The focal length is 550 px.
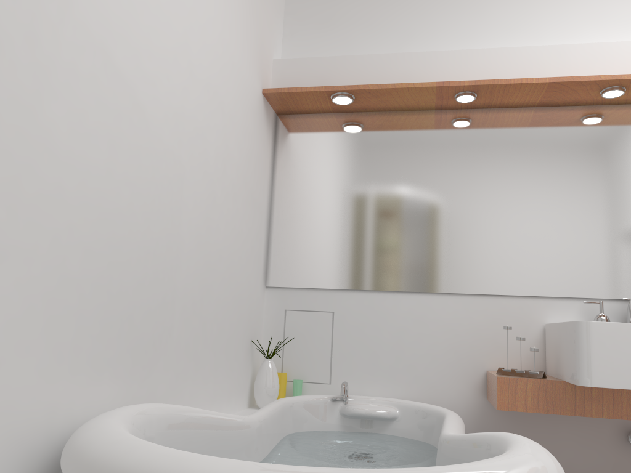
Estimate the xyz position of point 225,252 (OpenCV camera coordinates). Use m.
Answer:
(-0.35, 0.06, 2.13)

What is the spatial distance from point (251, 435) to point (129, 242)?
0.69m

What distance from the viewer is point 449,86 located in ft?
7.85

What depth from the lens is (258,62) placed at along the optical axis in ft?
8.20

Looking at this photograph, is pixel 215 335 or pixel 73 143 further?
pixel 215 335

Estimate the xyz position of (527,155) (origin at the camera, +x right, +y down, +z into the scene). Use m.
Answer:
(0.98, -0.37, 2.53)

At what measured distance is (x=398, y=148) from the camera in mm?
2655

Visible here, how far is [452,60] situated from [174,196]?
154 cm

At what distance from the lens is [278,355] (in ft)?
8.22

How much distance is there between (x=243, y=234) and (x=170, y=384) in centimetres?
81

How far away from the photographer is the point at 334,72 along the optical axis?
8.69ft

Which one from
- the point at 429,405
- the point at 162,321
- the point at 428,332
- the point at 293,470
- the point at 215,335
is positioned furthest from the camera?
the point at 428,332

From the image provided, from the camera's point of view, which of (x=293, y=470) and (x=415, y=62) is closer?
(x=293, y=470)

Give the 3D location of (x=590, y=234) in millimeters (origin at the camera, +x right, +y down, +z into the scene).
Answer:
(1212, -7, 2414)

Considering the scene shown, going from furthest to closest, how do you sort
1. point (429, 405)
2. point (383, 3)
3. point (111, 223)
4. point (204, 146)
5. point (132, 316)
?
point (383, 3) → point (429, 405) → point (204, 146) → point (132, 316) → point (111, 223)

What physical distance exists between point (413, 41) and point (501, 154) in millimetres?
732

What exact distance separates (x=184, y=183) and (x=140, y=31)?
0.48 m

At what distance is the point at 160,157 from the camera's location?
5.26ft

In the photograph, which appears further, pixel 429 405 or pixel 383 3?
pixel 383 3

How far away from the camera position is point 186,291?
1790mm

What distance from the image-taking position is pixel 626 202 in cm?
241

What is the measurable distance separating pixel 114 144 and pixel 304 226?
1399 millimetres

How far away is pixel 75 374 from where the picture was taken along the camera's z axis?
4.04ft
